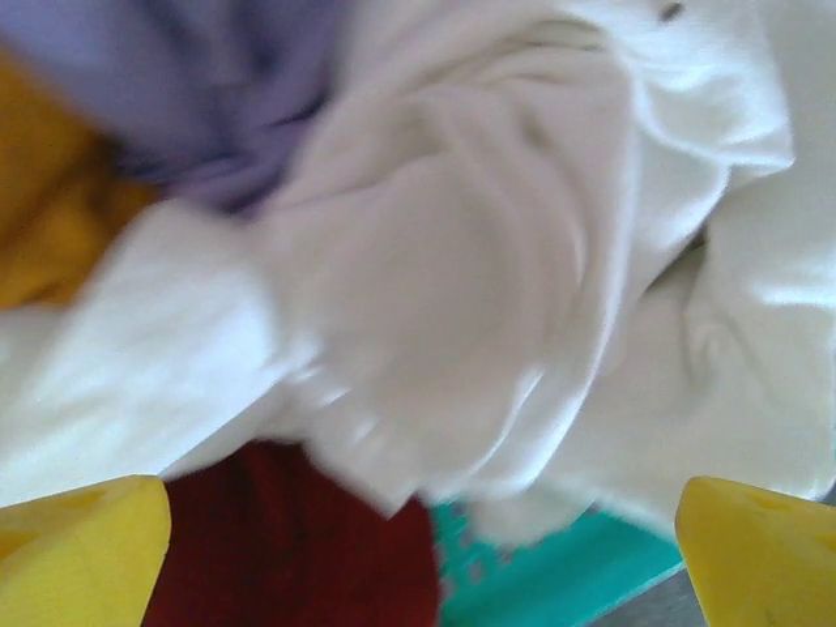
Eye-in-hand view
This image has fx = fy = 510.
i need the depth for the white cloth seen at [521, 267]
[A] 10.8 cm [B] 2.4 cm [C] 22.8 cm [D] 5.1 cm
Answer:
A
